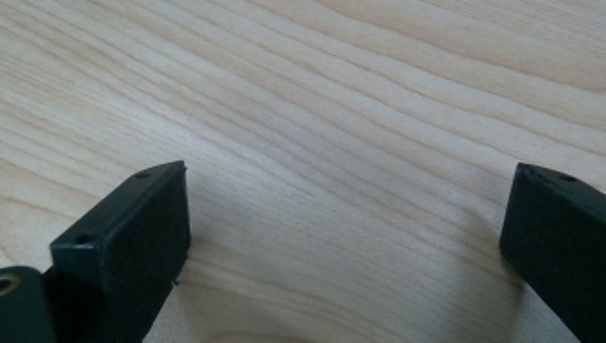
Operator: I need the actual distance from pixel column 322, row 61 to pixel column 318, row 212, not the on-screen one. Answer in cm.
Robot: about 5.4 centimeters
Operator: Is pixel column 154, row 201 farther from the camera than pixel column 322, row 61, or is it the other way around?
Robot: pixel column 322, row 61
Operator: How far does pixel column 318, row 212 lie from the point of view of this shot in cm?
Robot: about 10.7 centimeters
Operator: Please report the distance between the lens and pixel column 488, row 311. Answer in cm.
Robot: about 9.4 centimeters
